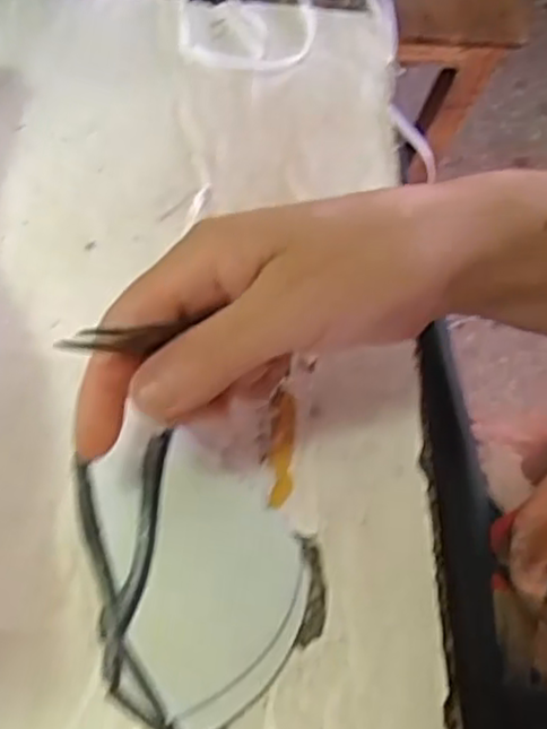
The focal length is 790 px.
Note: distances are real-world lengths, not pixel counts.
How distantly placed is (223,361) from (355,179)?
181 millimetres

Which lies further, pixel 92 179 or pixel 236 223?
pixel 92 179

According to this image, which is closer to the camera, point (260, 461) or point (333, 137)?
point (260, 461)

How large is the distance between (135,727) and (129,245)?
19.4cm

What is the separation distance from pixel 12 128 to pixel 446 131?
685 mm

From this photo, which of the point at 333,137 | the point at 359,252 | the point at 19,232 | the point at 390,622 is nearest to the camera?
the point at 359,252

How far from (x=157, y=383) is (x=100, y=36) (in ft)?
0.796

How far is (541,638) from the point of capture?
1.309 ft

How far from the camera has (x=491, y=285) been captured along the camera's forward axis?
29.3cm

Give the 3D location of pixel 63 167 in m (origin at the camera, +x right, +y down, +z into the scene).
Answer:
(-0.103, -0.096, 0.371)

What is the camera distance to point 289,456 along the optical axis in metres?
0.334

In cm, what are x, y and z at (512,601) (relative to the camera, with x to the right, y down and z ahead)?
(11.5, 11.4, 42.7)

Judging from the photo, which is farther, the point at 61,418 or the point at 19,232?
the point at 19,232

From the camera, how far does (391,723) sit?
303 mm

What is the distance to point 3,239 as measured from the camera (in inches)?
13.68

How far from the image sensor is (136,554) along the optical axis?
0.305m

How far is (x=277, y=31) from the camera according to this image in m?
0.423

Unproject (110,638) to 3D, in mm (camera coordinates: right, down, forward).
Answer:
(-60, 97, 294)

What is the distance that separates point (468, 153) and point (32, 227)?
118.2 cm

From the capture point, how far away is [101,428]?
10.58 inches

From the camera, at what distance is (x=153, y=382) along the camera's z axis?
25.3cm

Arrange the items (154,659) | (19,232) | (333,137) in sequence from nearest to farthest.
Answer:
(154,659), (19,232), (333,137)

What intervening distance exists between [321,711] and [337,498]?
75 millimetres
